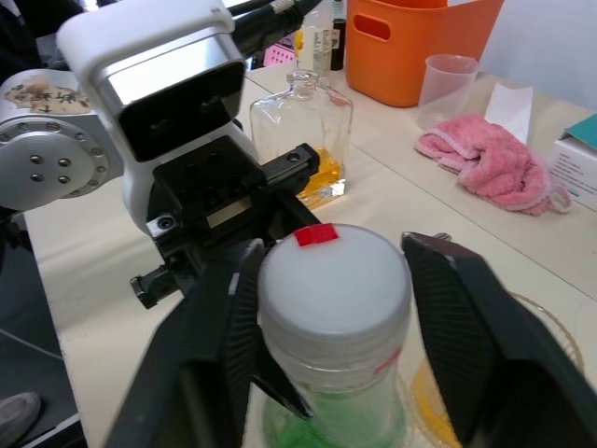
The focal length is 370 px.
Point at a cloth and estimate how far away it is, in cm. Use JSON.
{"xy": [490, 159], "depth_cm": 40.1}
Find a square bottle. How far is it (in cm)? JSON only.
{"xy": [304, 131], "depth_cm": 34.3}
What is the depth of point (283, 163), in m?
0.150
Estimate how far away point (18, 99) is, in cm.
17.0
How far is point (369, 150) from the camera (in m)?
0.489
